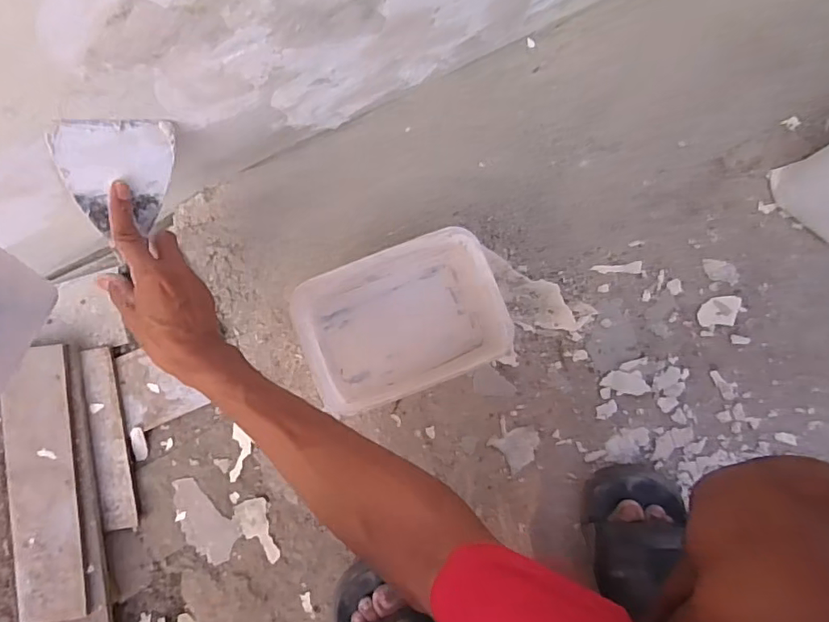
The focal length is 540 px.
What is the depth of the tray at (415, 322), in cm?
55.5
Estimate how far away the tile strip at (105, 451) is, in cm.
58.1
